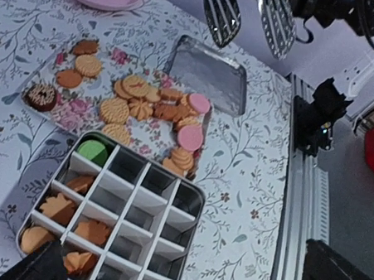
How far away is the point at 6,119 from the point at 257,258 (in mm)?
434

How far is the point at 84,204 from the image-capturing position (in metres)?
0.30

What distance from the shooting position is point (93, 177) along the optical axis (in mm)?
339

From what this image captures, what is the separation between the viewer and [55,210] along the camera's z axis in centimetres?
29.5

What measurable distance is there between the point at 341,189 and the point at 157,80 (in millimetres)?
507

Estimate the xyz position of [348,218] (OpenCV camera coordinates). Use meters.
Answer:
(0.378, 0.190, 0.576)

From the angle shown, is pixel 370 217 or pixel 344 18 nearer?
pixel 344 18

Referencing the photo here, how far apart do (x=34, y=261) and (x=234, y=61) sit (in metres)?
0.68

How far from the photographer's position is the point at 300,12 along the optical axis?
0.659 feet

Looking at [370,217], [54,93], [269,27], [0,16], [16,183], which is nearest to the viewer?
[269,27]

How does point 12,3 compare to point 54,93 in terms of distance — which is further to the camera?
point 12,3

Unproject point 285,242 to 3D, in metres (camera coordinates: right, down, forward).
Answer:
(0.174, 0.183, 0.460)

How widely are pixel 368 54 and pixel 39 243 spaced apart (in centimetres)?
65.4

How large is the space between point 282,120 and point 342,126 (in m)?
0.31

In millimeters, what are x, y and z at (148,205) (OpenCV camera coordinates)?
(-50, 86, 358)

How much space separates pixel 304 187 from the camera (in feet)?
1.84

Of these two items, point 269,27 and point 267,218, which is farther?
point 267,218

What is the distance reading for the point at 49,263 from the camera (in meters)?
0.08

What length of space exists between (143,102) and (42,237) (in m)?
0.28

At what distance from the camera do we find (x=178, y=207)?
388 millimetres

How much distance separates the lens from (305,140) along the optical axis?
63.8cm

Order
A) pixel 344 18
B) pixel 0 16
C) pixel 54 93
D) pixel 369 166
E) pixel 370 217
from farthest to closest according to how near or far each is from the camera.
pixel 369 166
pixel 370 217
pixel 0 16
pixel 54 93
pixel 344 18

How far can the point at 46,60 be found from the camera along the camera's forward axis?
1.423 ft
